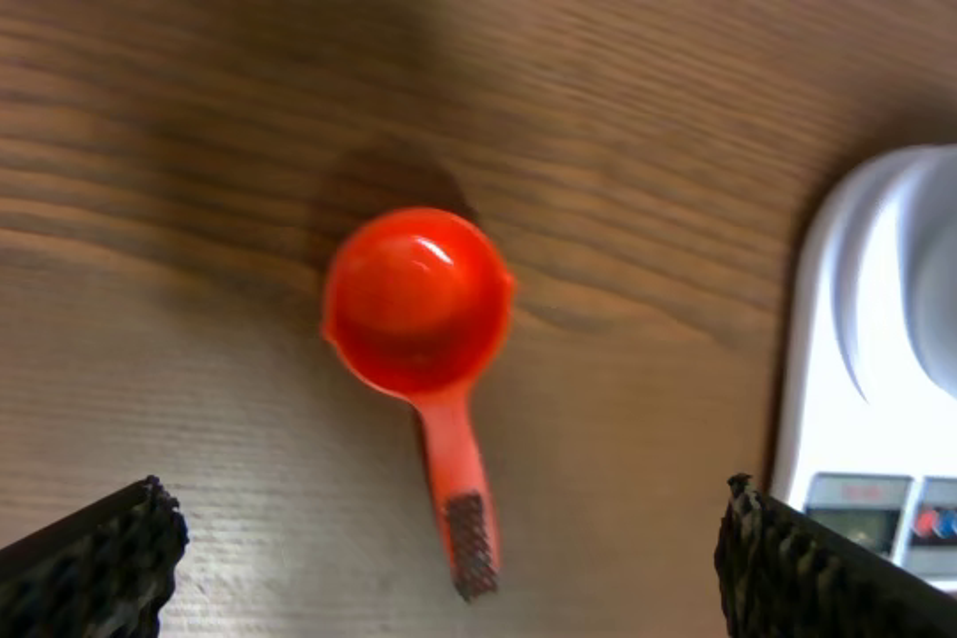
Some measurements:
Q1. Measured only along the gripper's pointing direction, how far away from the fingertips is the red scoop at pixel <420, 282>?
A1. 13.0 cm

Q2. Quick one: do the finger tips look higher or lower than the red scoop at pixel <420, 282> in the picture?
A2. lower

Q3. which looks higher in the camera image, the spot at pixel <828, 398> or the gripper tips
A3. the spot at pixel <828, 398>

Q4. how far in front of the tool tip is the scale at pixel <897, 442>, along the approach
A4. 14.9 cm

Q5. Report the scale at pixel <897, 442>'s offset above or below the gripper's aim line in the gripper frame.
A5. down 10.1 cm

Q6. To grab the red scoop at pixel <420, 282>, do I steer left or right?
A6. left

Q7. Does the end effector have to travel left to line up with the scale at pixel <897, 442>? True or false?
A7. false

